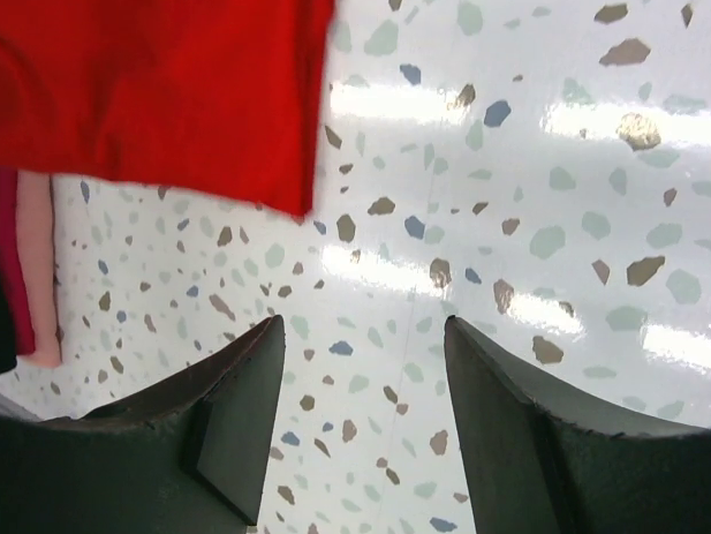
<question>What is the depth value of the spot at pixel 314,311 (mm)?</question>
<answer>337 millimeters</answer>
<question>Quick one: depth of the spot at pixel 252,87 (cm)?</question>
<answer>31.0 centimeters</answer>
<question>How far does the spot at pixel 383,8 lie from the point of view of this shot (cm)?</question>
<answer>26.7 centimeters</answer>
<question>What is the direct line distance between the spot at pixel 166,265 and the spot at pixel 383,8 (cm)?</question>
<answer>27.3 centimeters</answer>
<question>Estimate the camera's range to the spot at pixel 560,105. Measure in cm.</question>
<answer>23.4 centimeters</answer>
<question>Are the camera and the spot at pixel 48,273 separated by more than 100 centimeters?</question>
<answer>No</answer>
